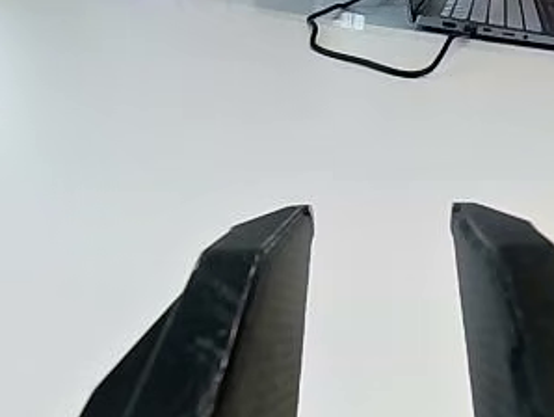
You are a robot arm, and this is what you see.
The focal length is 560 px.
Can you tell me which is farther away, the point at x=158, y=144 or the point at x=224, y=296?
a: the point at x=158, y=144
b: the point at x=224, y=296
a
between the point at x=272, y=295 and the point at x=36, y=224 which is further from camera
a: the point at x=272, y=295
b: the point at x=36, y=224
b
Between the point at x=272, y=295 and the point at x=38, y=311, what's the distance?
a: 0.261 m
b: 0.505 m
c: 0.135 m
c
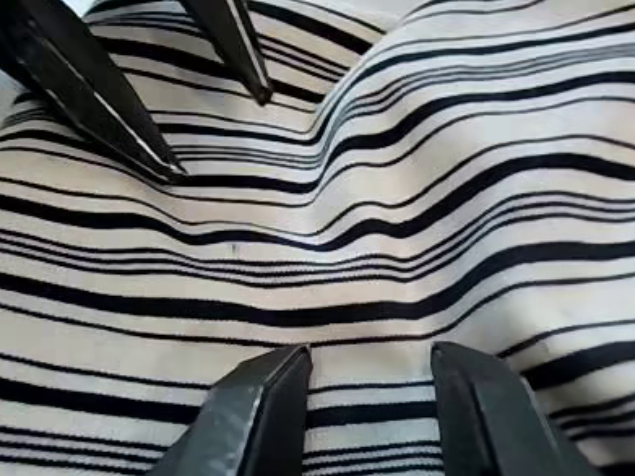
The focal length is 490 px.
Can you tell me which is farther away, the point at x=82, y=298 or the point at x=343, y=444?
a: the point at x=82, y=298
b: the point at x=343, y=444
a
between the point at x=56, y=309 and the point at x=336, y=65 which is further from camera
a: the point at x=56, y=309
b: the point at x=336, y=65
b
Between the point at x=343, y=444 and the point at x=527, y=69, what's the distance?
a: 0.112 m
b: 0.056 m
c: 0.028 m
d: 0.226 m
a
